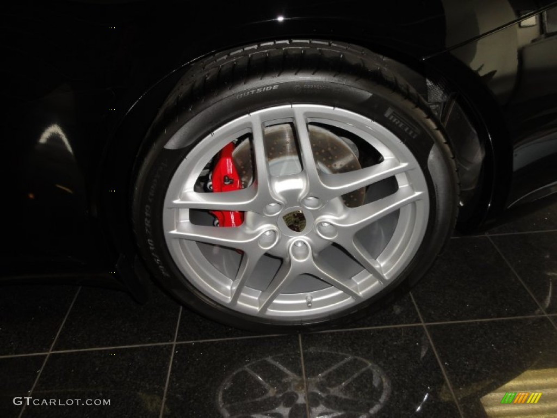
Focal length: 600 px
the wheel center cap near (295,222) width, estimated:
7 cm
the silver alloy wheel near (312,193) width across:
52 cm
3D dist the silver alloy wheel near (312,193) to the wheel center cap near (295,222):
9 cm
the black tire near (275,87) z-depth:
103 cm
